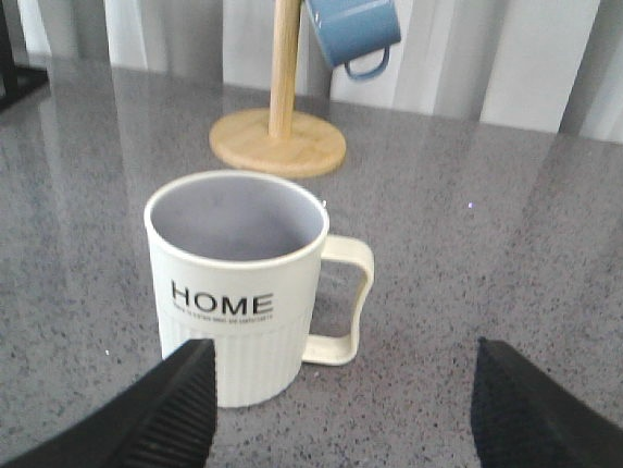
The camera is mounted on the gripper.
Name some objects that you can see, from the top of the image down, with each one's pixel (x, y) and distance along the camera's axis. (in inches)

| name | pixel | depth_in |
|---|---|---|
| blue mug | [345, 29] | 17.4 |
| wooden mug holder | [279, 139] | 20.4 |
| white mug | [236, 256] | 12.2 |

